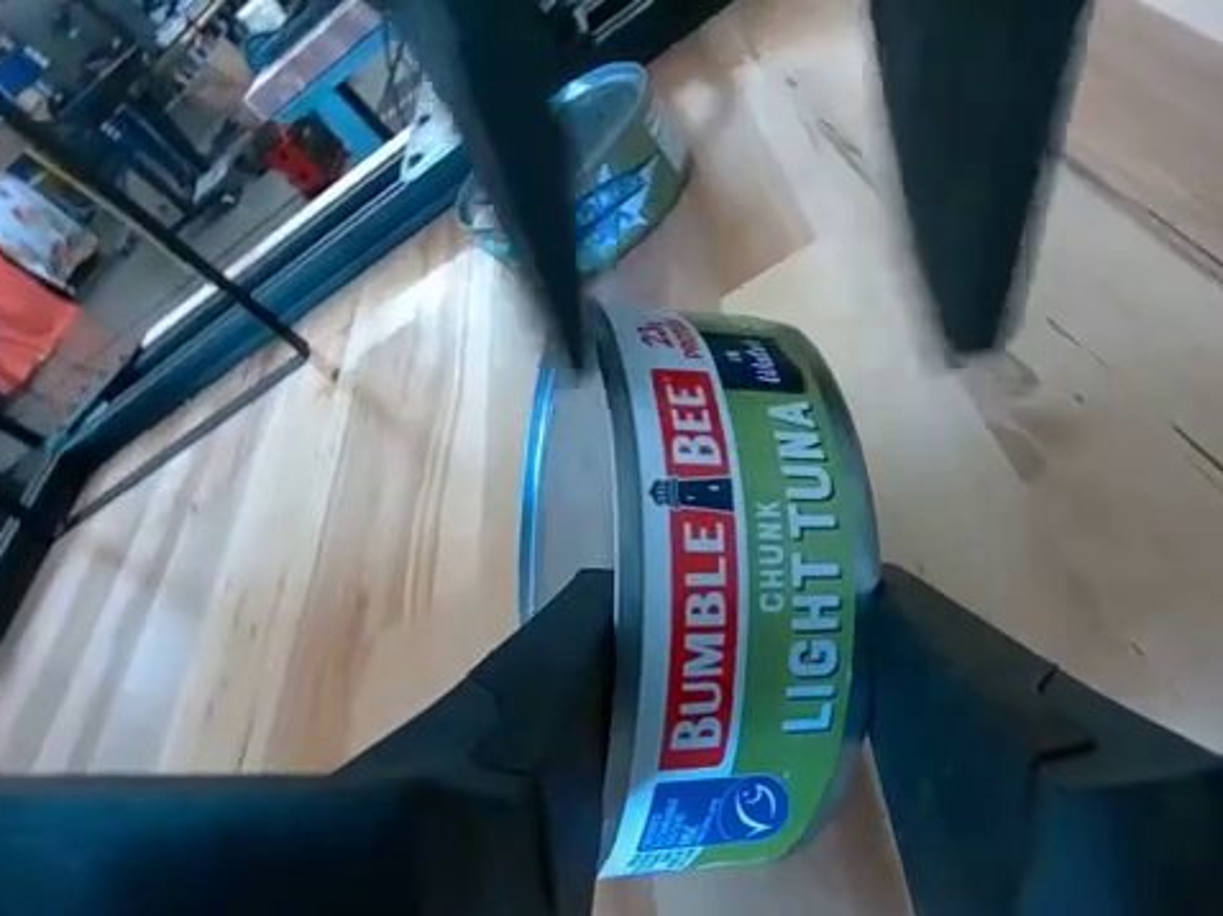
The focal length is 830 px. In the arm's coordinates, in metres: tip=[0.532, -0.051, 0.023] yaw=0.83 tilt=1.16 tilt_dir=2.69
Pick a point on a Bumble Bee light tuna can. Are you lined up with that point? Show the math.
Bumble Bee light tuna can: at (735, 548)
Where the gripper would land if it went straight down: (739, 612)
Gap right in the picture ~ 0.009 m
Gap up in the picture ~ -0.005 m, after correcting for the viewing angle (in raw pixels, the point is above the landing spot)
Picture right, in the arm's axes = (cos(yaw), sin(yaw)) = (cos(0.83), sin(0.83)) = (0.675, 0.738)
Picture up, in the arm's axes = (-sin(yaw), cos(yaw)) = (-0.738, 0.675)
Move = gap right * picture right + gap up * picture up = 0.009 * (0.675, 0.738) + (-0.005) * (-0.738, 0.675) = (0.010, 0.003) m
New position = tip + move = (0.532, -0.051) + (0.010, 0.003) = (0.542, -0.048) m
Length of the move = sqrt(0.010**2 + 0.003**2) = 0.010 m
Lined up (within 0.02 m)? 0.010 < 0.02, so yes
